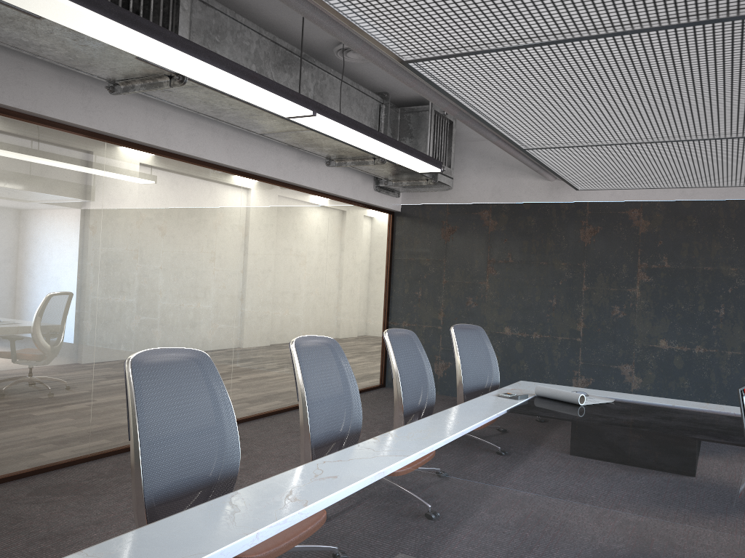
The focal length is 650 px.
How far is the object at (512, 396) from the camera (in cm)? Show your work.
Endpoints: (498, 394), (528, 398)
Real span ≈ 19.7 cm
Apparent span = √((528 − 498)² + (398 − 394)²) = 30 px
Depth = focal length × real span ÷ apparent span = 650 × 19.7 ÷ 30 = 426.8 cm
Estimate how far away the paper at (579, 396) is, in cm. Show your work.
Endpoints: (536, 386), (612, 402)
Real span ≈ 51.6 cm
Apparent span = √((612 − 536)² + (402 − 386)²) = 78 px
Depth = focal length × real span ÷ apparent span = 650 × 51.6 ÷ 78 = 430.0 cm
